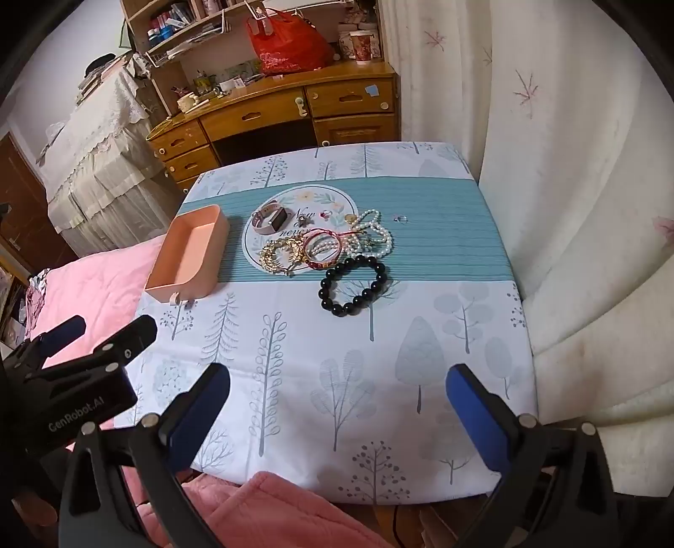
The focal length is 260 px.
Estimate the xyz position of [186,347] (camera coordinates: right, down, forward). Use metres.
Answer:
(-0.235, 0.089, 0.343)

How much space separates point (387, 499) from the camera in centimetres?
21.3

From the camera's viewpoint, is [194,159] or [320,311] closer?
[320,311]

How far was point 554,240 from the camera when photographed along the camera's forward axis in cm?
22.9

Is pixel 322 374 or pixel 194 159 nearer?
pixel 322 374

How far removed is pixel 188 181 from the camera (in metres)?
1.135

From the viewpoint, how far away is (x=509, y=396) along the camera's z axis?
0.797 feet

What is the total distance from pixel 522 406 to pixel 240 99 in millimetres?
1236

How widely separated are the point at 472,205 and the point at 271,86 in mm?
919

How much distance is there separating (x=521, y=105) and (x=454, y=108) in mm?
354

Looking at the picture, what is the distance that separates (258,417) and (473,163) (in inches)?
24.00

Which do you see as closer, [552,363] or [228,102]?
[552,363]

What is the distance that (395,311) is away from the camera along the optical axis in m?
0.323

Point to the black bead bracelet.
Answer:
(353,286)

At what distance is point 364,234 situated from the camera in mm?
388

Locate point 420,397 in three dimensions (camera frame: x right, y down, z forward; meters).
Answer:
(0.094, 0.122, 0.267)

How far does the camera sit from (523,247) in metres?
0.300

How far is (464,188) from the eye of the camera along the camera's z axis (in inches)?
16.30
